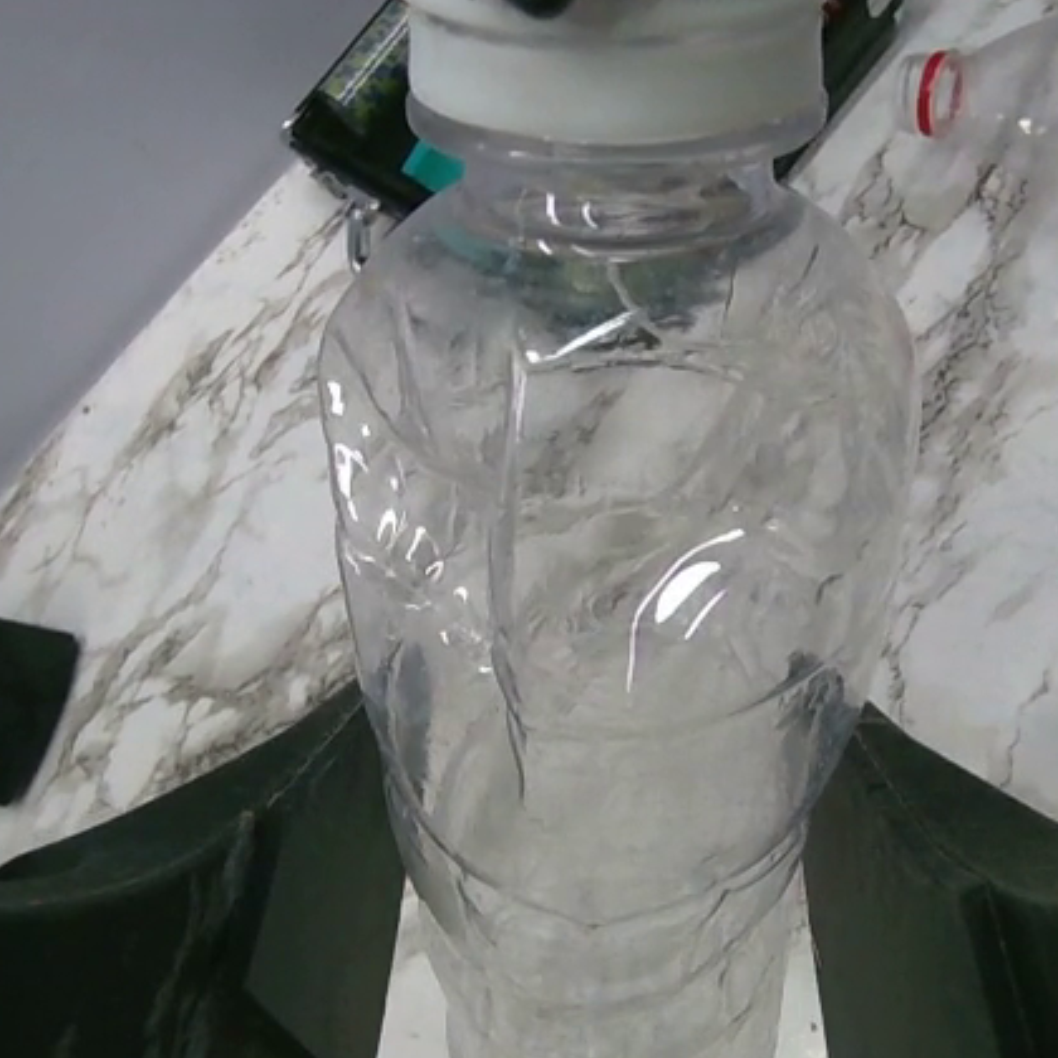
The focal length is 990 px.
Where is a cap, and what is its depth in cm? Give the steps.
Location: (706, 49)
Endpoints: (412, 43), (820, 39)
Apparent size = √((820 - 412)² + (43 - 39)²) = 408 px
Physical size ≈ 2.8 cm
Depth = focal length × physical size / apparent size = 990 × 2.8 / 408 = 6.8 cm
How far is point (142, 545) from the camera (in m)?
0.538
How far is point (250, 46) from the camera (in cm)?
57.5
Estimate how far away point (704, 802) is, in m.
0.089
